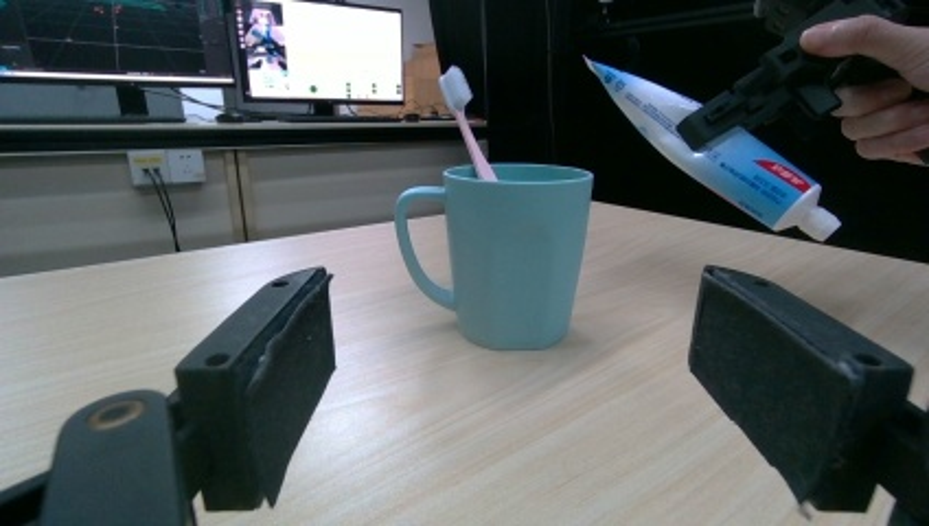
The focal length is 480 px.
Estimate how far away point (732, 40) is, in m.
1.17
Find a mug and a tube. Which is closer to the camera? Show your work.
Mug: at (515, 257), depth: about 25.8 cm
Tube: at (719, 150), depth: about 32.6 cm
Comparison: 25.8 < 32.6
Answer: mug
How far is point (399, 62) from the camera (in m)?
1.84
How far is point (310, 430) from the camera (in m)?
0.21
